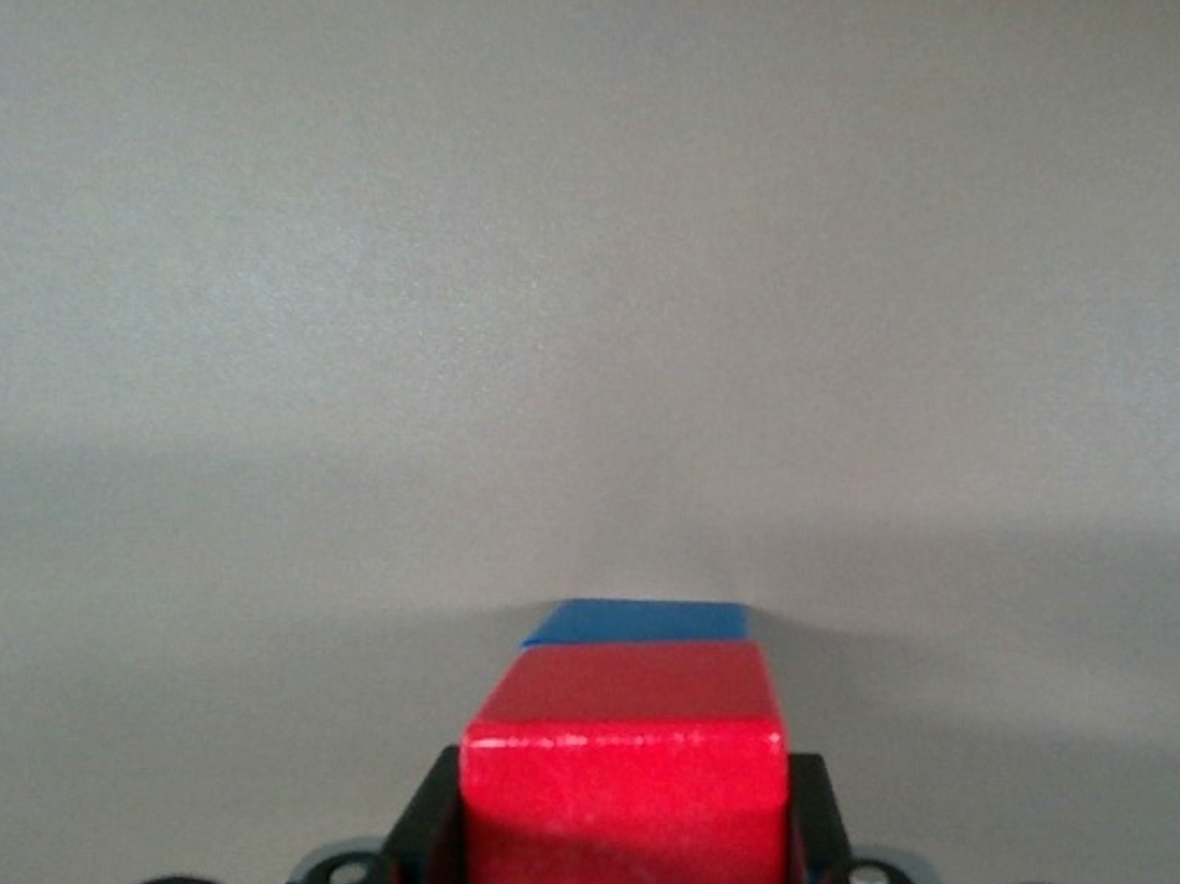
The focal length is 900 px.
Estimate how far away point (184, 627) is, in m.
0.24
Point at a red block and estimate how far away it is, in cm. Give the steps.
Location: (622, 829)
Opposite edges: (466, 840), (786, 828)
Size in the image = √((786 − 466)² + (840 − 828)²) = 320 px
Real size ≈ 4.9 cm
Depth = focal length × real size / size in the image = 900 × 4.9 / 320 = 13.8 cm
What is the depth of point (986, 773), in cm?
23.6
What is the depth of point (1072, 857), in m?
0.24
